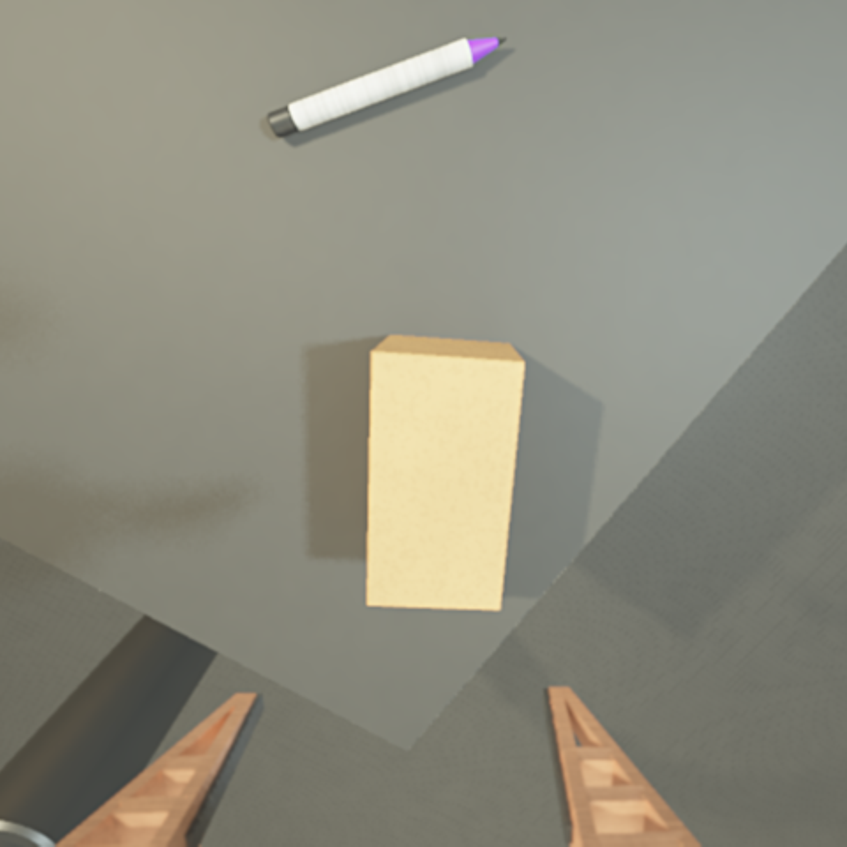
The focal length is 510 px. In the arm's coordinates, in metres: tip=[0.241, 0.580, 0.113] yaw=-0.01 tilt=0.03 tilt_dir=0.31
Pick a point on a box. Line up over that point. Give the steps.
Box: pixel (442, 470)
Going straight down, the gripper lands at: (430, 485)
Error right in the picture ≈ 0.005 m
Error up in the picture ≈ 0.007 m
Picture right, in the arm's axes = (cos(yaw), sin(yaw)) = (cos(-0.01), sin(-0.01)) = (1.000, -0.010)
Picture up, in the arm's axes = (-sin(yaw), cos(yaw)) = (0.010, 1.000)
Move = error right × picture right + error up × picture up = 0.005 × (1.000, -0.010) + 0.007 × (0.010, 1.000) = (0.005, 0.007) m
New position = tip + move = (0.241, 0.580) + (0.005, 0.007) = (0.246, 0.587) m
Length of the move = √(0.005² + 0.007²) = 0.009 m
Lined up already (within 0.02 m)? 0.009 < 0.02, so yes
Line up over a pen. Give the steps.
Pen: pixel (380, 85)
Going straight down, the gripper lands at: (430, 485)
Error right in the picture ≈ -0.020 m
Error up in the picture ≈ 0.176 m
Picture right, in the arm's axes = (cos(yaw), sin(yaw)) = (cos(-0.01), sin(-0.01)) = (1.000, -0.010)
Picture up, in the arm's axes = (-sin(yaw), cos(yaw)) = (0.010, 1.000)
Move = error right × picture right + error up × picture up = -0.020 × (1.000, -0.010) + 0.176 × (0.010, 1.000) = (-0.018, 0.176) m
New position = tip + move = (0.241, 0.580) + (-0.018, 0.176) = (0.223, 0.756) m
Length of the move = √((-0.018)² + 0.176²) = 0.177 m
Lined up already (within 0.02 m)? 0.177 ≥ 0.02, so no
